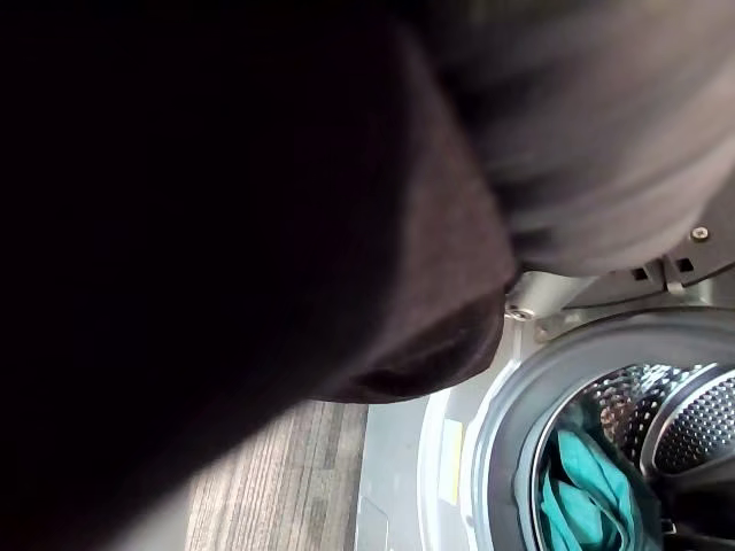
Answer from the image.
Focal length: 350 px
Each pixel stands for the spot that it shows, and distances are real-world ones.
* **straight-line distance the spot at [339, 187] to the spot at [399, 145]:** 0.6 inches.
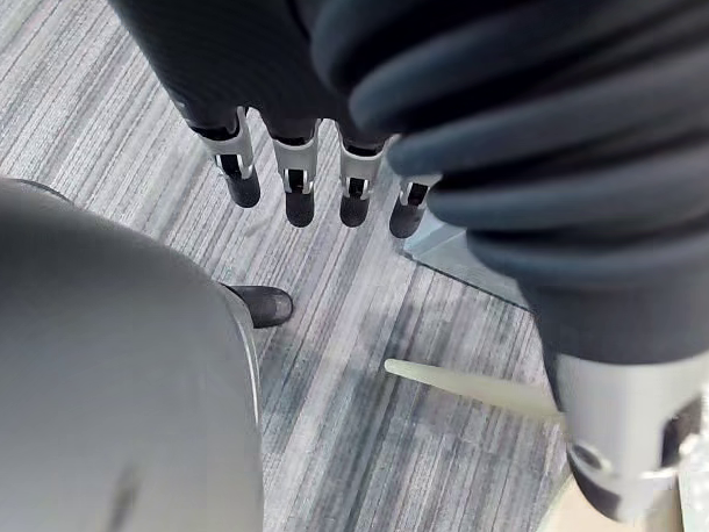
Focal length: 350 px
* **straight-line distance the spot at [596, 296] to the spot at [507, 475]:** 27.5 inches.
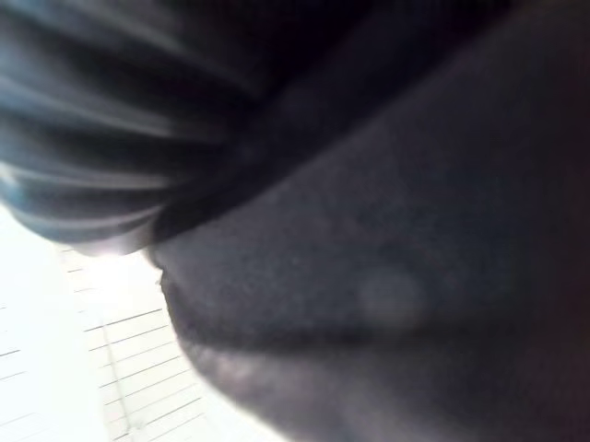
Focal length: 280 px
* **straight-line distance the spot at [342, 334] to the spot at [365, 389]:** 0.5 inches.
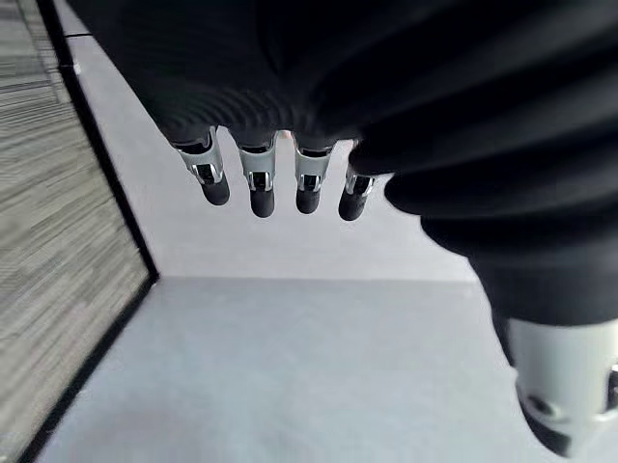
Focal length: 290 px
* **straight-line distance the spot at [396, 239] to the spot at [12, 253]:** 44.0 inches.
